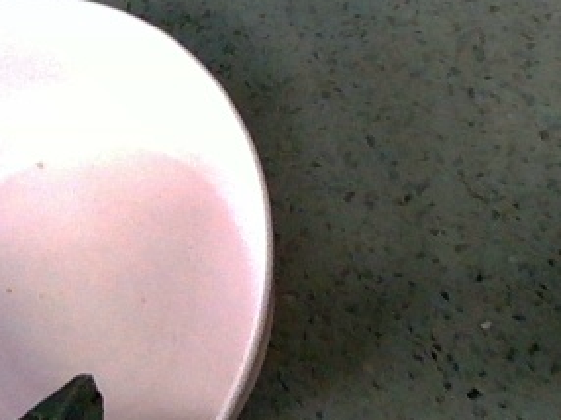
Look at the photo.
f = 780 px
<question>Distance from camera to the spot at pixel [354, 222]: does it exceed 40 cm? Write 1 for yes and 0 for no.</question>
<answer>0</answer>
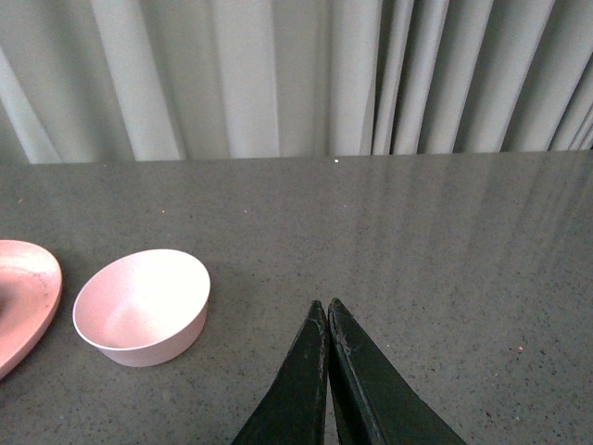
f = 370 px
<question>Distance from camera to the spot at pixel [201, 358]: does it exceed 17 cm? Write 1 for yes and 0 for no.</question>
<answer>1</answer>
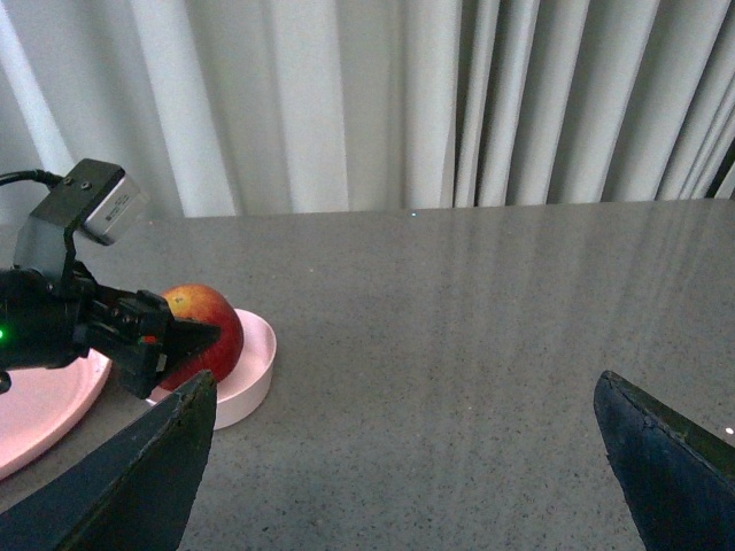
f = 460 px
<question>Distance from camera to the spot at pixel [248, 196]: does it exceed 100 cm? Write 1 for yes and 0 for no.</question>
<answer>0</answer>
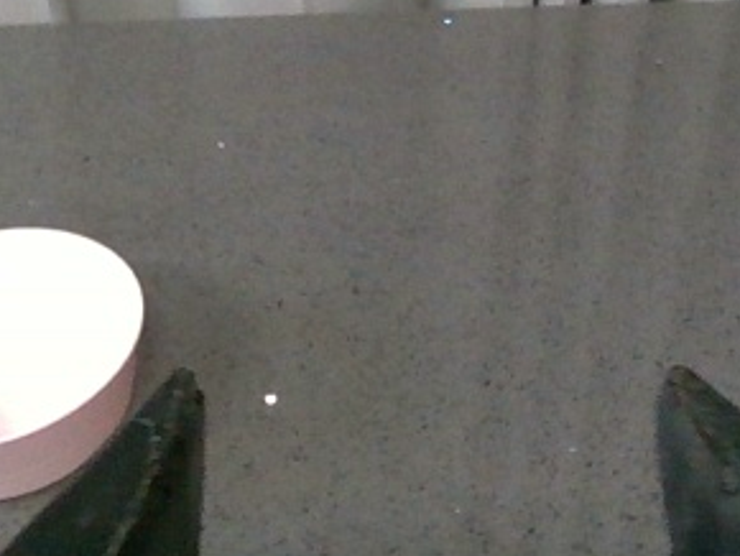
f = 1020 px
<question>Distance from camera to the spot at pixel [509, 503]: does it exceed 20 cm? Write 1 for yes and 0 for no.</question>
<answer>1</answer>
